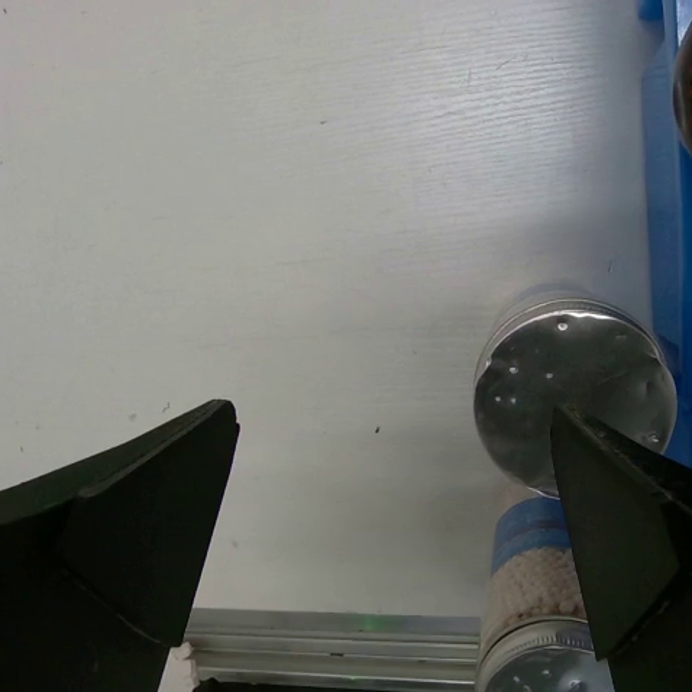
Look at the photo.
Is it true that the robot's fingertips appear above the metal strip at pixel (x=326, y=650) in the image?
yes
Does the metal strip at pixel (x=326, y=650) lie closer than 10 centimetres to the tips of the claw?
no
